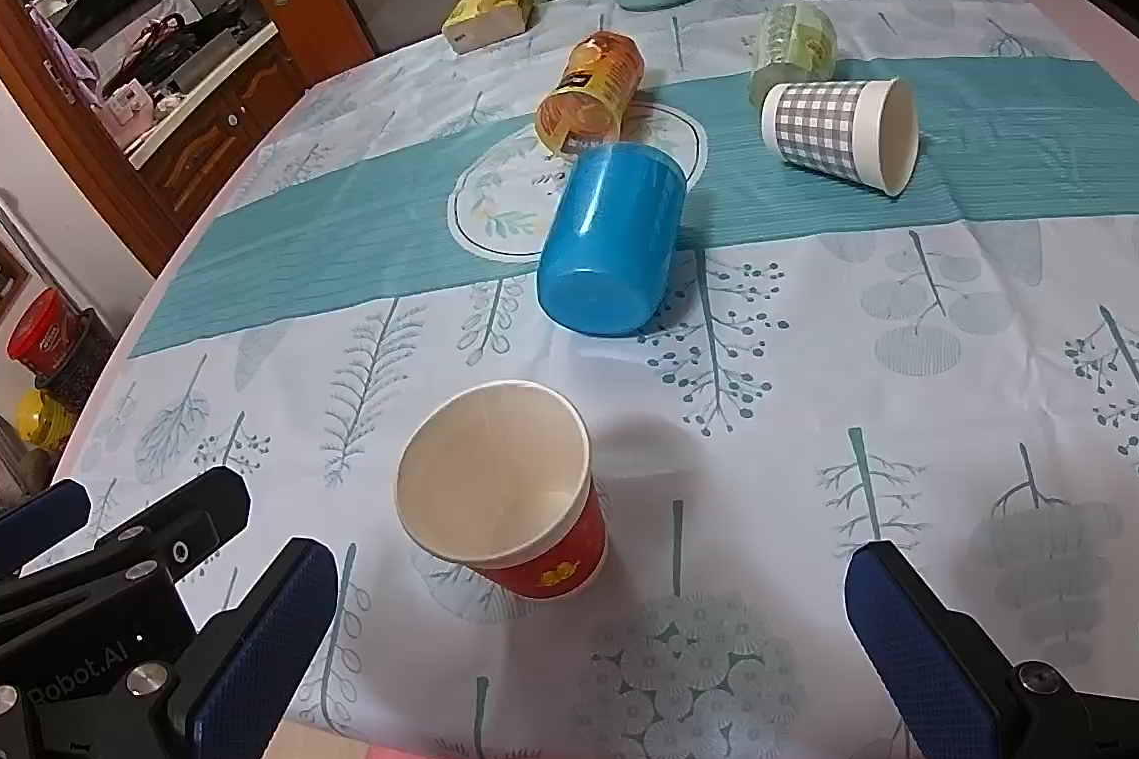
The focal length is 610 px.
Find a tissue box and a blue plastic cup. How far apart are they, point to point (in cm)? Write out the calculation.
Tissue box: pixel (495, 13), depth ≈ 70.2 cm
Blue plastic cup: pixel (612, 239), depth ≈ 31.2 cm
Difference across the image ≈ 43.1 cm
Depth difference = 70.2 − 31.2 = 39.0 cm
Total distance = √(difference across the image² + depth difference²) = √(43.1² + 39.0²) = 58.1 cm
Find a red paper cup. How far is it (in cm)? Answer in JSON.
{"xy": [495, 492], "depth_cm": 25.1}
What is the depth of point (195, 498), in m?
0.138
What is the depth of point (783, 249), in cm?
35.0
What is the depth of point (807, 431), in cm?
27.4
